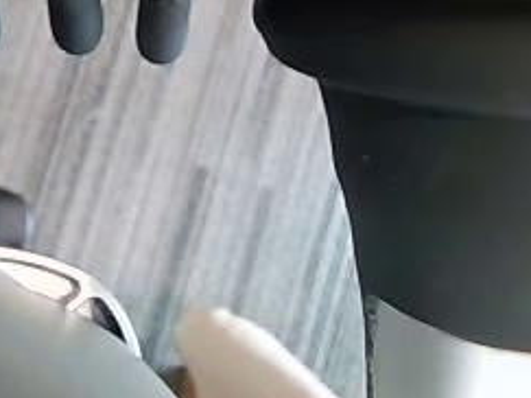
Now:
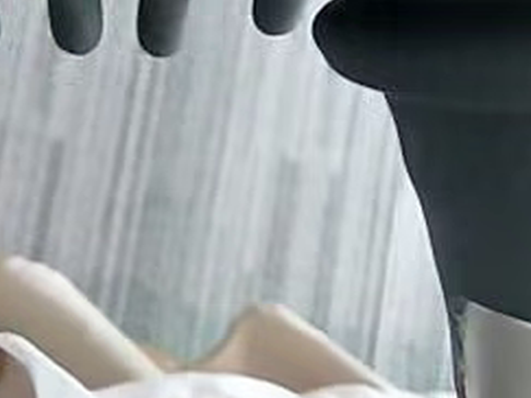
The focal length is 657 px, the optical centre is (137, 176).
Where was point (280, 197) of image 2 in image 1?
hidden
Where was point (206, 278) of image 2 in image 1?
hidden
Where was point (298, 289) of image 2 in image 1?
hidden
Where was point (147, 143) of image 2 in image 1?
hidden
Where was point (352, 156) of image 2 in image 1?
out of view
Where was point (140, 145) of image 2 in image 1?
hidden
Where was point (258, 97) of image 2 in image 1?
hidden
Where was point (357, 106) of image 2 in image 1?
out of view
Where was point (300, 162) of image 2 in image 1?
out of view
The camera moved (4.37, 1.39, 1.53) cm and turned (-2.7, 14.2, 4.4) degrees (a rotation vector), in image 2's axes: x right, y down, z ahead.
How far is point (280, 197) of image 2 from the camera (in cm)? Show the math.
Match in image 1: hidden, so can't triangulate
Depth ≈ 76.6 cm
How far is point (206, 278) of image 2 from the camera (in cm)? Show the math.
Match in image 1: hidden, so can't triangulate
Depth ≈ 72.5 cm
